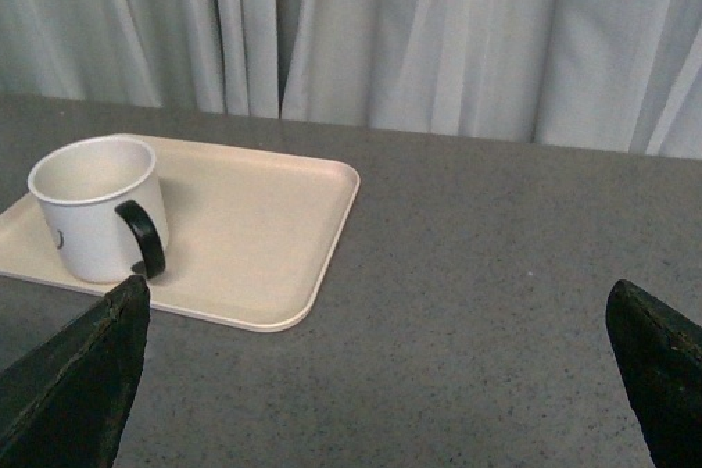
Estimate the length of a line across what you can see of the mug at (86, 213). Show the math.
Actual size ≈ 8.4 cm
Endpoints: (46, 220), (162, 201)
Size in pixels = sqrt((162 - 46)^2 + (220 - 201)^2) = 118 px
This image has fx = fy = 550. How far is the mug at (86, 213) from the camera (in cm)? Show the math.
Distance = focal length * actual size / size in pixels = 550 * 8.4 / 118 = 39.2 cm
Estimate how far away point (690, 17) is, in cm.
49.4
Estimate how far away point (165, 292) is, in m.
0.430
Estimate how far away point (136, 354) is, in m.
0.093
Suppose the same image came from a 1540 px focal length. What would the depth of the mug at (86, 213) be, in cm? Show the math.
Distance = focal length * actual size / size in pixels = 1540 * 8.4 / 118 = 109.6 cm
